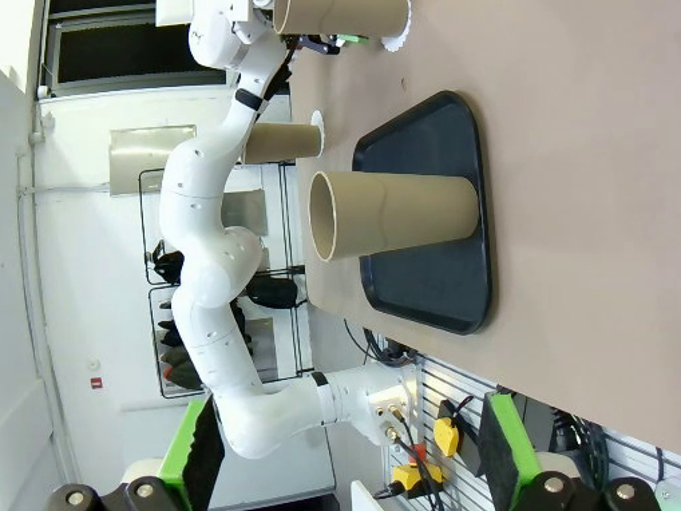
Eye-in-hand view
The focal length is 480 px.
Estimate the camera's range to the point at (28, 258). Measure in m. 3.332 m
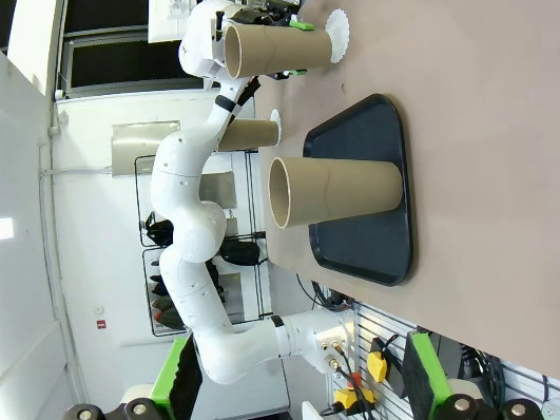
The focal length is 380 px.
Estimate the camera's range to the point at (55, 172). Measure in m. 3.661 m
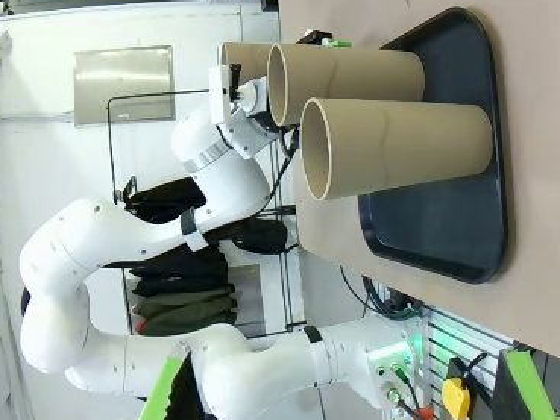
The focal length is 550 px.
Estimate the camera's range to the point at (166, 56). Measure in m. 4.100 m
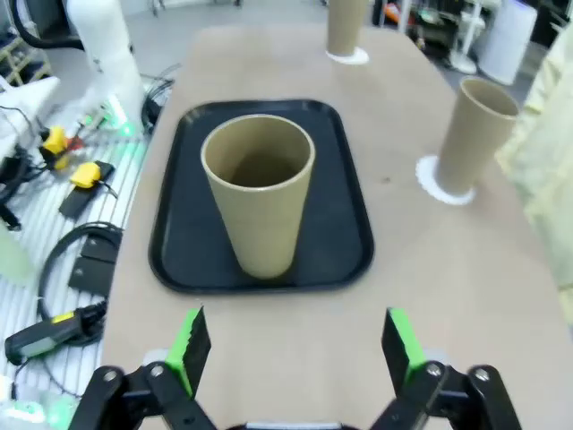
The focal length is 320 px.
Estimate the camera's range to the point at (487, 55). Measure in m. 2.225 m
